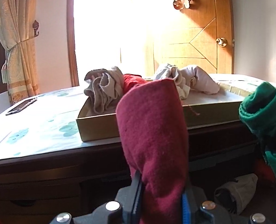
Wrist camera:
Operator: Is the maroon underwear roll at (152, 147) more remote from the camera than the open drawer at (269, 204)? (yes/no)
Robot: No
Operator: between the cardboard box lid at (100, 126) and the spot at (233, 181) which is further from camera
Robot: The spot at (233, 181)
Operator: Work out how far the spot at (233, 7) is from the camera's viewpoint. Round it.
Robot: 81 centimetres
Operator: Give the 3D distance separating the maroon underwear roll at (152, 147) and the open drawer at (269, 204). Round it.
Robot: 28 centimetres
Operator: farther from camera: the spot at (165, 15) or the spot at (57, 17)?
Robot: The spot at (165, 15)
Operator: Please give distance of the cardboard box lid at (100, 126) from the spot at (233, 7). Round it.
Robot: 116 centimetres
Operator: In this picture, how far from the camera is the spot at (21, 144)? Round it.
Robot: 20 centimetres
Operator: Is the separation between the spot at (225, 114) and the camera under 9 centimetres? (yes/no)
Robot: No
